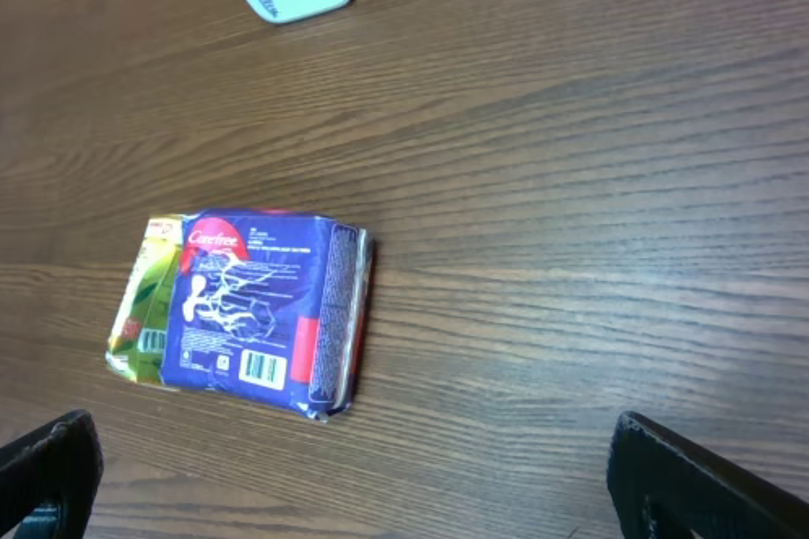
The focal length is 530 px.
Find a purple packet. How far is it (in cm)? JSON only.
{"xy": [275, 265], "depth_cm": 33.0}
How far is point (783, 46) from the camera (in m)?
0.277
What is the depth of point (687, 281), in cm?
27.5
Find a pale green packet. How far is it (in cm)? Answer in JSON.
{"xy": [137, 340], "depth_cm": 37.7}
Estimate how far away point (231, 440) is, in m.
0.388
